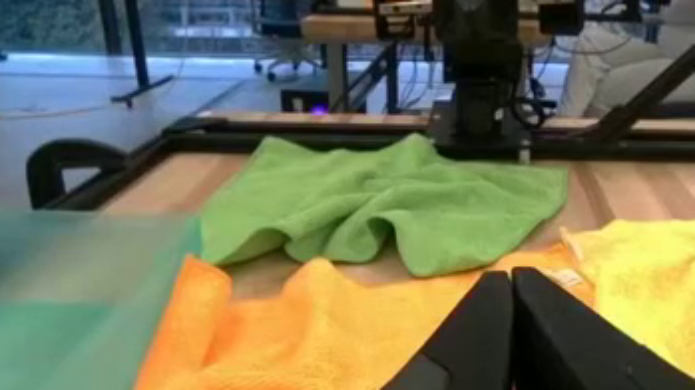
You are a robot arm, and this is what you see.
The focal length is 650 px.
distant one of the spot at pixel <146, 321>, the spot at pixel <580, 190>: the spot at pixel <580, 190>
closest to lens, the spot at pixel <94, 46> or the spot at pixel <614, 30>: the spot at pixel <614, 30>
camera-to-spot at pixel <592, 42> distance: 2.01 meters
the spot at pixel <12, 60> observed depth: 5.05 meters
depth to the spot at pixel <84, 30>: 4.66 meters
